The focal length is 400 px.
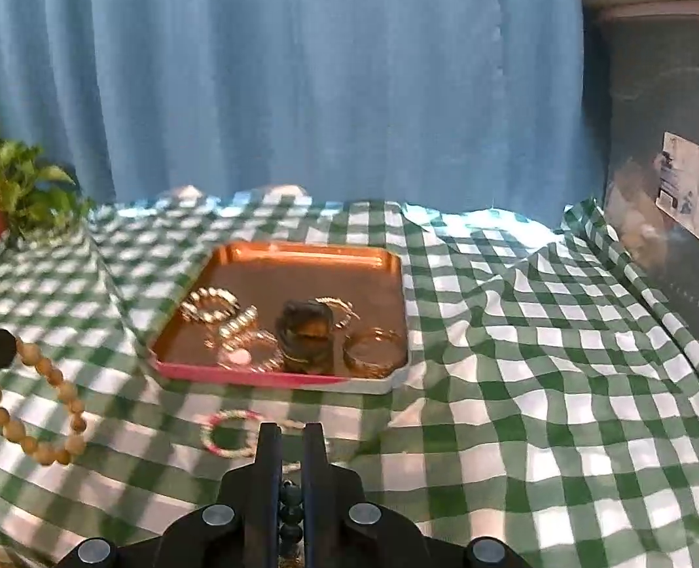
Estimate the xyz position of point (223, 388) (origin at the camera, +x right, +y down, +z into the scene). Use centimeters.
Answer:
(-11.0, 9.1, 33.3)

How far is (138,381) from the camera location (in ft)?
1.091

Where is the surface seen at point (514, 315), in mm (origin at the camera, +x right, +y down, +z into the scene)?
(197, 32, 449)

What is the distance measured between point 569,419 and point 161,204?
2.584 feet

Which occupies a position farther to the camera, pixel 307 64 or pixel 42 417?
pixel 307 64

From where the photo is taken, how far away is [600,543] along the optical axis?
20.4cm

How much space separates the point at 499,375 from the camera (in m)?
0.359

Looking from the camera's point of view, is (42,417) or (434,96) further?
(434,96)

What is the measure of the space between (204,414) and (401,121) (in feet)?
1.669

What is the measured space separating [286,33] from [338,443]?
2.038 feet

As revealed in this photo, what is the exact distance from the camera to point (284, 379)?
0.333m

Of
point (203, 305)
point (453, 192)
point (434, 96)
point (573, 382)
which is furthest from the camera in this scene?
point (453, 192)

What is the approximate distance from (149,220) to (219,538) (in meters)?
0.734

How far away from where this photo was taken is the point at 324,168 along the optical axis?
653mm

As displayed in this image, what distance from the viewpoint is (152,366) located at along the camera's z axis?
0.347 metres

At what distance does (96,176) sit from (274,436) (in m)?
0.809

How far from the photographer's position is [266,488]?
81mm

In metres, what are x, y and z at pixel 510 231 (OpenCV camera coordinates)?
(0.285, -0.096, 0.668)

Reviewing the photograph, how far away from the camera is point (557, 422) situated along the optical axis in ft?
1.003

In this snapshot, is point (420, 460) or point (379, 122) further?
point (379, 122)

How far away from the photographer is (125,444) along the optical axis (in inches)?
10.67

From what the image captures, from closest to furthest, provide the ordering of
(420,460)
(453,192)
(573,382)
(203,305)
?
(420,460), (573,382), (203,305), (453,192)

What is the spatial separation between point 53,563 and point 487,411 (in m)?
0.364
